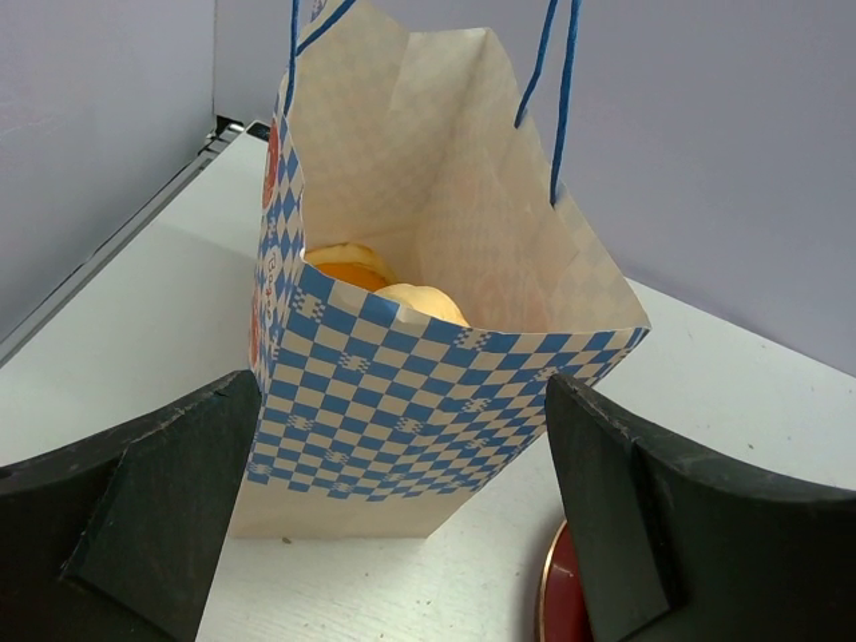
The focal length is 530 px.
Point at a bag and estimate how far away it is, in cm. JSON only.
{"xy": [405, 154], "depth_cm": 42.9}
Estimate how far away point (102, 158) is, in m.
0.489
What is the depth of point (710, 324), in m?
0.732
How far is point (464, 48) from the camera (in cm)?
36.5
